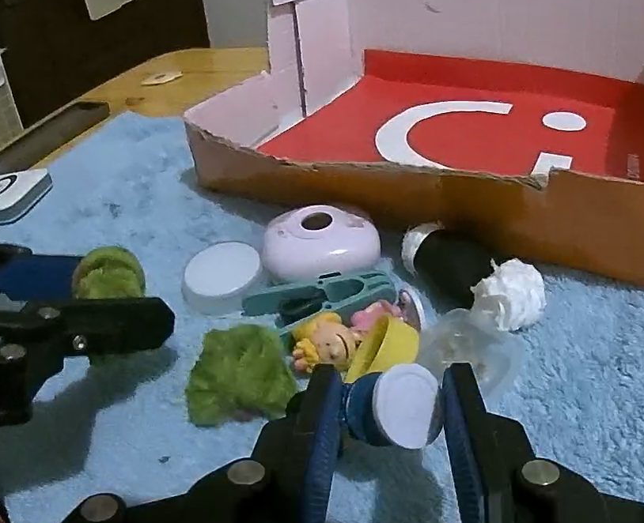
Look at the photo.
**What's the camera depth reading for the small blue-and-white bottle located at (392,406)? Answer in cm. A rough figure will do. Reply in plain English.**
Estimated at 11 centimetres.

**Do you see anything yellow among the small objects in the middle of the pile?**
Yes, there is a yellow plastic-looking piece in the pile.

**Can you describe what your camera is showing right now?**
Black gripper fingers are around a small blue item with a white end, above a light blue towel scattered with small objects, with an open cardboard box with a red inside behind them.

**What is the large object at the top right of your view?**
An open cardboard box

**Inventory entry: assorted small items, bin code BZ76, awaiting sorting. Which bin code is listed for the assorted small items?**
The bin code listed is BZ76.

